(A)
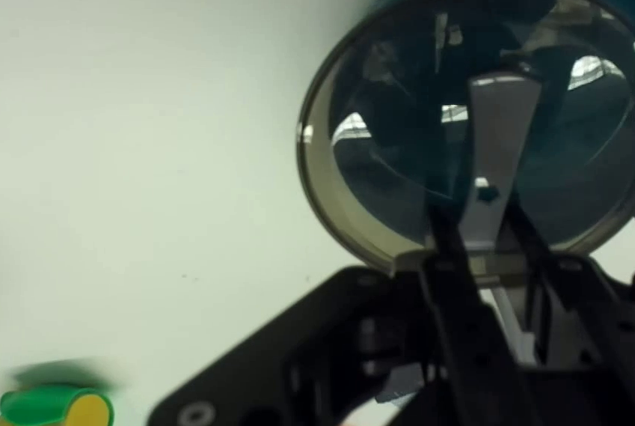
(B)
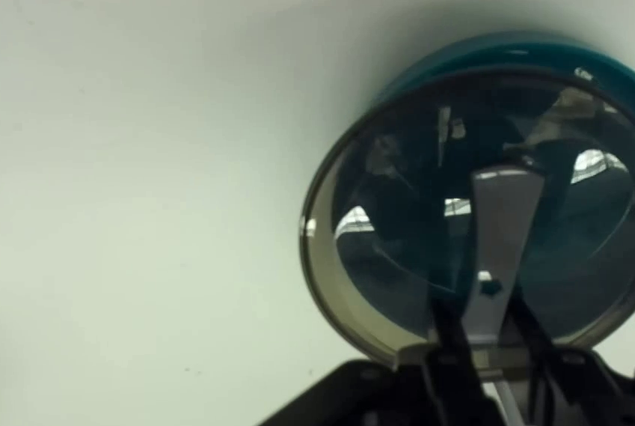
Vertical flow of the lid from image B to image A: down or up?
Up
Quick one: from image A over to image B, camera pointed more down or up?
Up
